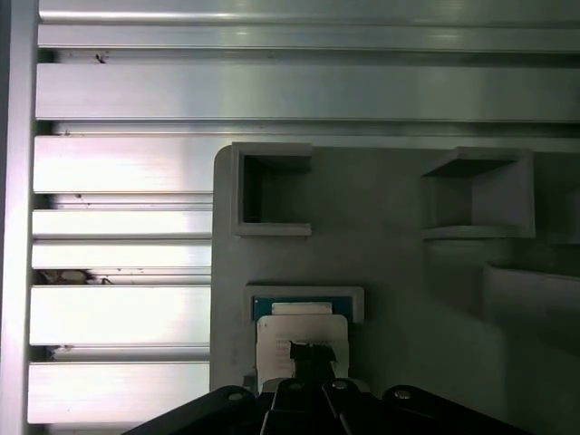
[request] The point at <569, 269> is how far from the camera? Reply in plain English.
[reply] The camera sees the point at <569, 269> at a depth of 0.188 metres.
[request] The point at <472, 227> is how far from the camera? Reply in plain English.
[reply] The camera sees the point at <472, 227> at a depth of 0.148 metres.
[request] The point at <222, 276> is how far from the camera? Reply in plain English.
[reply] The camera sees the point at <222, 276> at a depth of 0.183 metres.
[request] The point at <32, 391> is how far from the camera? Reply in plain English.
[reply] The camera sees the point at <32, 391> at a depth of 0.185 metres.
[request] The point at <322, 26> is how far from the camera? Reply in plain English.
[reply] The camera sees the point at <322, 26> at a depth of 0.197 metres.
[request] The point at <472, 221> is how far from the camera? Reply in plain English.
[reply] The camera sees the point at <472, 221> at a depth of 0.185 metres.
